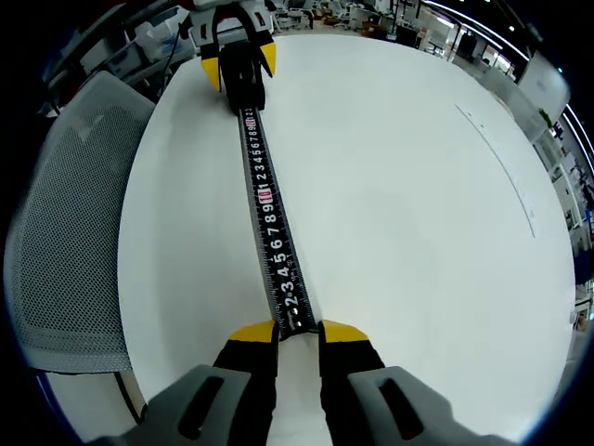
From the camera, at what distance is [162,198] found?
166 millimetres

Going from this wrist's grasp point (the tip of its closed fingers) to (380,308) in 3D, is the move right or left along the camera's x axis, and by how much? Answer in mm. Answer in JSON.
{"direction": "right", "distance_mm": 56}

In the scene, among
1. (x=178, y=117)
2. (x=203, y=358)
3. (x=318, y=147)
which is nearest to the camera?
(x=203, y=358)

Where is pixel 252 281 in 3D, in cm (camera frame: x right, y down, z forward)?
(-3.5, 3.8, 13.9)

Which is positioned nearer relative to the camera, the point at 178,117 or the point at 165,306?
the point at 165,306

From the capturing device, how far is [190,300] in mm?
132

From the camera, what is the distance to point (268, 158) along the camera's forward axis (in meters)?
0.166

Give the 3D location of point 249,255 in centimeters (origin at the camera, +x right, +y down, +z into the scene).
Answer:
(-3.9, 2.0, 14.6)

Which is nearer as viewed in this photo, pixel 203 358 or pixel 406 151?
pixel 203 358

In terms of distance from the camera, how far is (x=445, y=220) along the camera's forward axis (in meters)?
0.156

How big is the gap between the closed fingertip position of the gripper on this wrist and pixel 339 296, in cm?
2.9

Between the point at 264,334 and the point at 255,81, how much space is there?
237 mm

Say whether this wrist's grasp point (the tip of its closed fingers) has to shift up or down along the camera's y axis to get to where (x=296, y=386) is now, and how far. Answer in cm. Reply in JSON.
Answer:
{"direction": "down", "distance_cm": 5.3}

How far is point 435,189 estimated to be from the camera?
0.553 feet

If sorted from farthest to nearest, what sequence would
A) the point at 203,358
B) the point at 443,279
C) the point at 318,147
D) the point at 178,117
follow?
the point at 178,117, the point at 318,147, the point at 443,279, the point at 203,358

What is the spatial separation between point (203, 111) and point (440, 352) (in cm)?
39.2

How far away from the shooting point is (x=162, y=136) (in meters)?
0.203

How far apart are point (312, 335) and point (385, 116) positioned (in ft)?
0.847

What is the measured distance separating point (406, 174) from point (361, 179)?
54 mm

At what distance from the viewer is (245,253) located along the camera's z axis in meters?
0.146

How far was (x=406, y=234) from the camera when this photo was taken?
151 millimetres

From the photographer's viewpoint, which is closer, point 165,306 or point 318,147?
point 165,306

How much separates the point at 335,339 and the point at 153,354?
0.533ft

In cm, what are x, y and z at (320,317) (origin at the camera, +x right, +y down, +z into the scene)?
(1.5, 6.3, 13.0)

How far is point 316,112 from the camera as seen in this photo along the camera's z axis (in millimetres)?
205

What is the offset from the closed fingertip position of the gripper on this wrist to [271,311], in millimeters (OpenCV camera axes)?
(-24, -3, 5)

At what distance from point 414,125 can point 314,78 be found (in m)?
0.168
